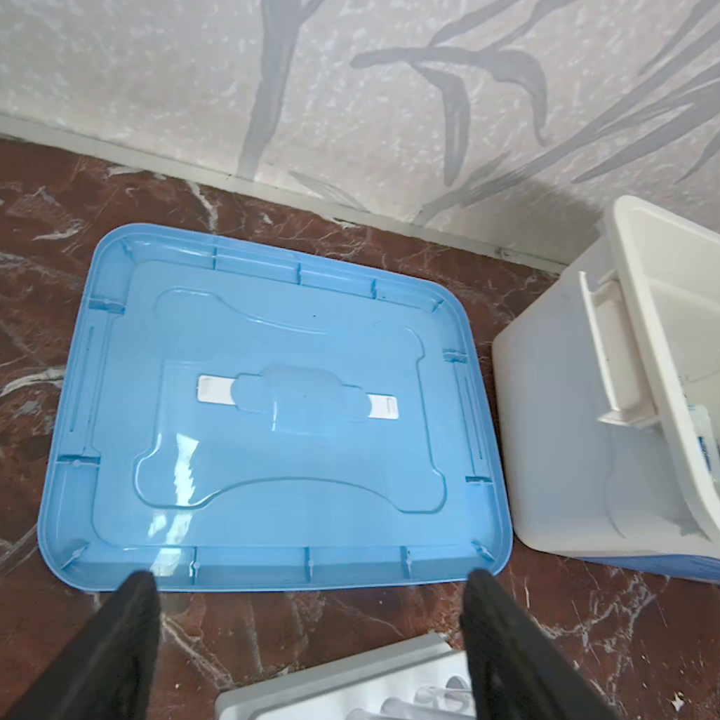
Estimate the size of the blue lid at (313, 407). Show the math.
Actual span: about 34.3 cm
Opposite edges: (59, 407), (488, 407)
Apparent span = 488 - 59 = 429 px
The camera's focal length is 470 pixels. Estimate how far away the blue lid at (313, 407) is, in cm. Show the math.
Distance = focal length * actual span / apparent span = 470 * 34.3 / 429 = 37.6 cm
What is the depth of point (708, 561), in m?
0.305
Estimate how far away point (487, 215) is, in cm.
54.5
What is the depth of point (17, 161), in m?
0.382
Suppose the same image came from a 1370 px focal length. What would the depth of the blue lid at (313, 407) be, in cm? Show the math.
Distance = focal length * actual span / apparent span = 1370 * 34.3 / 429 = 109.5 cm
